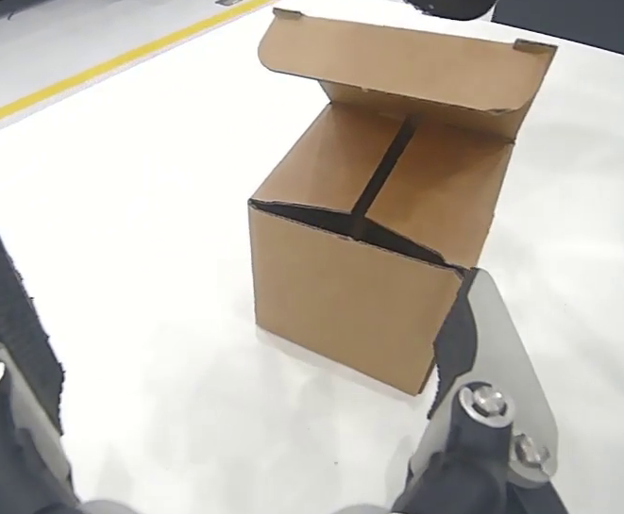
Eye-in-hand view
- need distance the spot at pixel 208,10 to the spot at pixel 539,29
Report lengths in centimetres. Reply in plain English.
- Looks like 237.9 centimeters.
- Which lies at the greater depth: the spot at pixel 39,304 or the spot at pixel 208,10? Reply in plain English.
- the spot at pixel 208,10
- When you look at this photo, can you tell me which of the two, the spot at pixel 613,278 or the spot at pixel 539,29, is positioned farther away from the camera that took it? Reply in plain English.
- The spot at pixel 539,29 is deeper.
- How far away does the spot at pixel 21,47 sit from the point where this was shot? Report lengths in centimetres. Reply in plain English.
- Its depth is about 213.7 centimeters.
